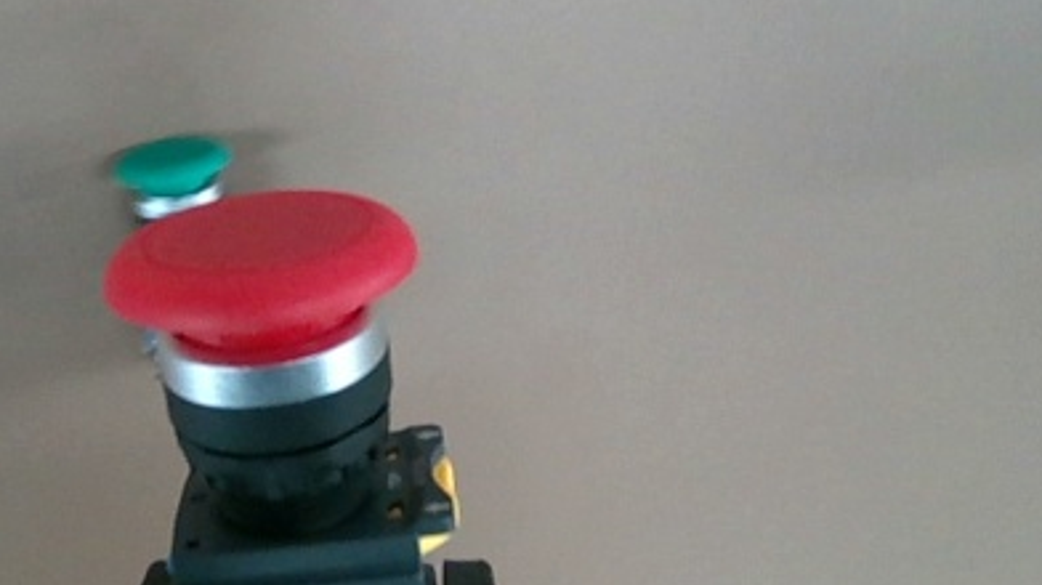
Query: how wide would u say the red button at pixel x=253, y=280 is
Roughly is fine. Tell me briefly.
Result: For the red button at pixel x=253, y=280, the width is 4 cm.
Query: i need the depth for the green button at pixel x=176, y=166
Roughly is fine. Tell me briefly.
Result: Looking through the camera, the green button at pixel x=176, y=166 is about 34 cm away.
